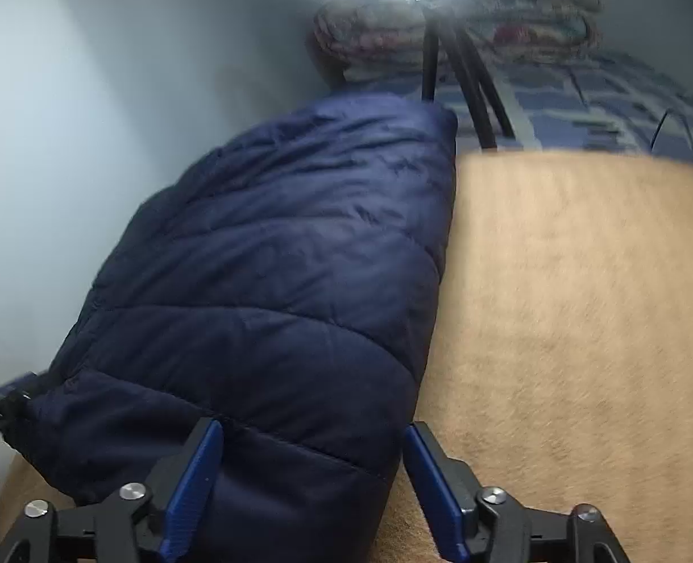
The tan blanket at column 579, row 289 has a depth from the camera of 181mm.
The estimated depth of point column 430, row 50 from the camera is 310mm.
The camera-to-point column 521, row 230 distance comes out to 227mm.
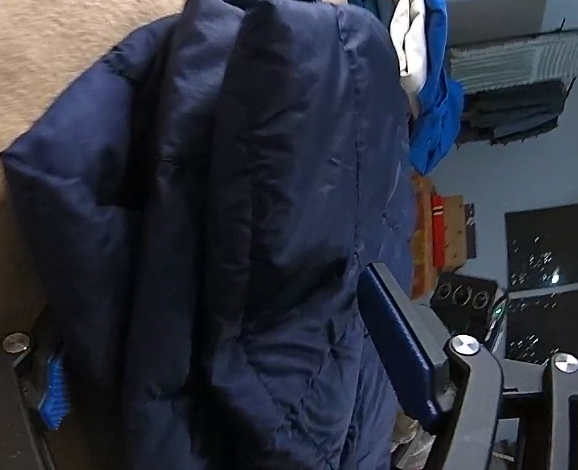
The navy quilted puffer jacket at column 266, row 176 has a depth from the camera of 84mm.
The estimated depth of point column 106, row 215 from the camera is 84mm.
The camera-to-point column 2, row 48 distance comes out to 76mm.
